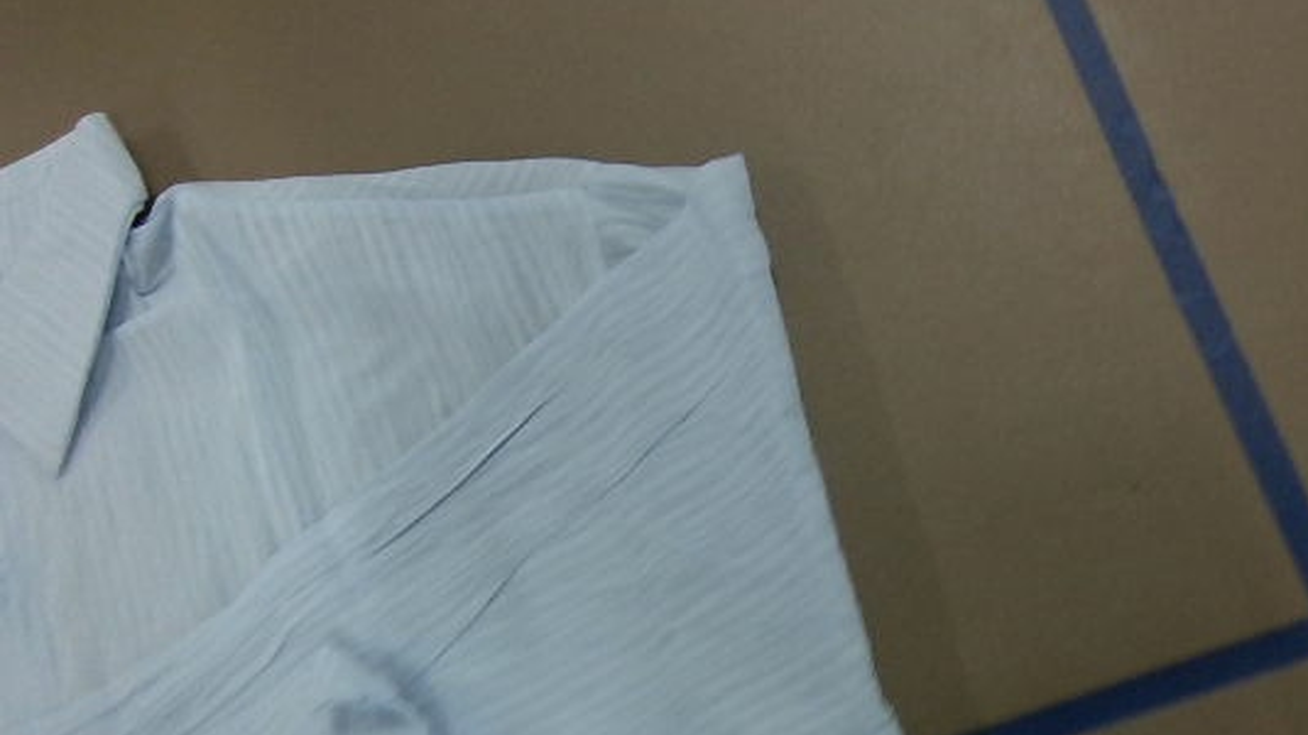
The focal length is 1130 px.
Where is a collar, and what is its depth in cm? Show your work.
Position in the image: (74, 197)
Opposite edges: (72, 131), (72, 437)
Size in the image = 437 - 131 = 306 px
Physical size ≈ 10.9 cm
Depth = focal length * physical size / size in the image = 1130 * 10.9 / 306 = 40.3 cm
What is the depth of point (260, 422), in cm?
36.4
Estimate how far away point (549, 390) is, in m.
0.341
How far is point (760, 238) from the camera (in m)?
0.324
